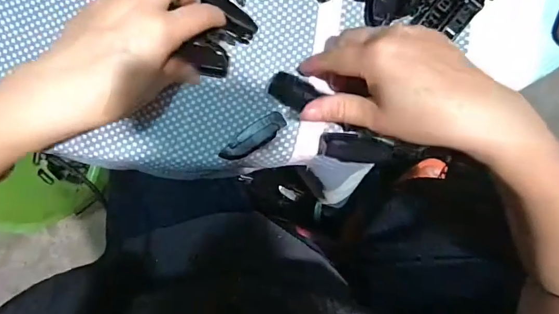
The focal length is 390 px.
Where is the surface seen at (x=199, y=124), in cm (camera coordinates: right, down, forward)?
(-6.4, -2.6, 30.3)

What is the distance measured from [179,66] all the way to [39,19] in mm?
126

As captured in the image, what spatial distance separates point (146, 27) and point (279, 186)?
2.230ft

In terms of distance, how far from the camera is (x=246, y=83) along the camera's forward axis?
0.31m

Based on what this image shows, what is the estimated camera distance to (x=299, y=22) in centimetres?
31.2

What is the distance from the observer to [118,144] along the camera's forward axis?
0.30 m

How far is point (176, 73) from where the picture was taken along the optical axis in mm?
284

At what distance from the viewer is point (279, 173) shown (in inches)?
34.50

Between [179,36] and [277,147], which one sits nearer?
[179,36]

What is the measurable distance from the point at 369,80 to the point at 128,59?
144 millimetres

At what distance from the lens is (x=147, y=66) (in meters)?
0.23

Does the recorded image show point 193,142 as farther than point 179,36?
Yes

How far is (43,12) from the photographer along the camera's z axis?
296 millimetres

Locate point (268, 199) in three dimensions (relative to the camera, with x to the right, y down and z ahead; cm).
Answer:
(-2.8, 9.5, 88.9)

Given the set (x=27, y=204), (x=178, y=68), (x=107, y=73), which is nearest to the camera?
(x=107, y=73)

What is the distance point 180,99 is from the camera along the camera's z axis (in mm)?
303

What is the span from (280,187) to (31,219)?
3.655 ft

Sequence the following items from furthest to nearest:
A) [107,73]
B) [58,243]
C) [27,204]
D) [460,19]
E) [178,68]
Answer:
[27,204] → [58,243] → [460,19] → [178,68] → [107,73]

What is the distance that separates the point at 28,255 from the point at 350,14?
110.4 cm

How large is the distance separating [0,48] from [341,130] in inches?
10.91

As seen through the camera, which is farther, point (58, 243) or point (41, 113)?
point (58, 243)

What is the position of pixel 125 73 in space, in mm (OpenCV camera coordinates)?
(-90, -49, 220)

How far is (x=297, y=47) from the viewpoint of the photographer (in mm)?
311
